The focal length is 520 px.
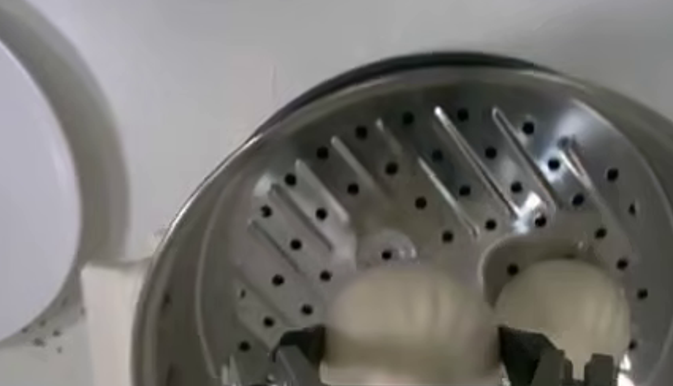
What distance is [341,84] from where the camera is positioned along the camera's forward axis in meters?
0.206

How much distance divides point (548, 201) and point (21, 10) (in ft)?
1.302

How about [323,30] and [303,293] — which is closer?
[303,293]

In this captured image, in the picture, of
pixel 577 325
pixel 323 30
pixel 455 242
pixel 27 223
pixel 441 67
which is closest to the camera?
pixel 441 67

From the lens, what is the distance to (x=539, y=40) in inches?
15.29

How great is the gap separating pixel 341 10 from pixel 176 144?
169 mm

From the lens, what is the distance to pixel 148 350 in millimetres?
237

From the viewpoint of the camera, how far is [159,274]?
223 millimetres

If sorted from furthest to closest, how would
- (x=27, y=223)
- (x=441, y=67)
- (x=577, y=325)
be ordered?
(x=27, y=223), (x=577, y=325), (x=441, y=67)

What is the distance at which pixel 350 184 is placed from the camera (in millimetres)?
280

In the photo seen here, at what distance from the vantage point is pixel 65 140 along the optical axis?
415 mm

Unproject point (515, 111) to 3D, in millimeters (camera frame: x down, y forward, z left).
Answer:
(-42, 261, -93)

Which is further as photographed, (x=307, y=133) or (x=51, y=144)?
(x=51, y=144)

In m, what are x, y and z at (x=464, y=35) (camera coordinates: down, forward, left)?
(-0.120, 0.392, -0.098)

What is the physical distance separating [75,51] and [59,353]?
0.915ft

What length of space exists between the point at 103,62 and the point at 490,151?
0.307 m

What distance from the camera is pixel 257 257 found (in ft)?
0.974

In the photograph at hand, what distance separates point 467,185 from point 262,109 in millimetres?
203

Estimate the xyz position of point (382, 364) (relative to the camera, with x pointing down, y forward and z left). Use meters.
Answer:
(0.073, 0.215, -0.020)

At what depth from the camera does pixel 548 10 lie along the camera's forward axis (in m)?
0.381

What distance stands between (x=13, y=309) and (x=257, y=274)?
0.292 meters

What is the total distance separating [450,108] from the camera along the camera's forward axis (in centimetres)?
26.3

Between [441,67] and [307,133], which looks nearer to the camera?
[441,67]
